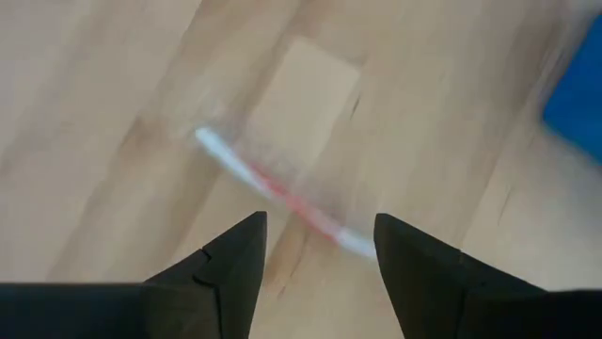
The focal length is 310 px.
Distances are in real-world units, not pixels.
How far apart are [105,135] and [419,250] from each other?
0.493 ft

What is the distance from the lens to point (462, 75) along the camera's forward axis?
0.172 meters

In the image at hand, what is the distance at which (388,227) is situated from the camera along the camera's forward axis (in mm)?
92

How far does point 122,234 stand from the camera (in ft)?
0.485

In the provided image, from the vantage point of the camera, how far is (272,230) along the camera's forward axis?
6.12 inches

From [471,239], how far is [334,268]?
3.08 inches

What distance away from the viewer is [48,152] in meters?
0.146

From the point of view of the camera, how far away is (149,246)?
5.86 inches

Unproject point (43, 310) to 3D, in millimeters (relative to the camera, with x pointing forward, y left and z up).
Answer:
(34, 29, -16)

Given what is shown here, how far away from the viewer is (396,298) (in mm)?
88

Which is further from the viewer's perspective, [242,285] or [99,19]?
[99,19]

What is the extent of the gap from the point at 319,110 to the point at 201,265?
0.372ft

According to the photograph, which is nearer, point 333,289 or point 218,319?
point 218,319

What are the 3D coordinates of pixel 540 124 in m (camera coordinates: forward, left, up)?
(0.176, -0.140, 0.027)

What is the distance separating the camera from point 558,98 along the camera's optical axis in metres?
0.165

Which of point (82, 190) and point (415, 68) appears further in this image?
point (415, 68)

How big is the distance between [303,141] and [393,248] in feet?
0.277
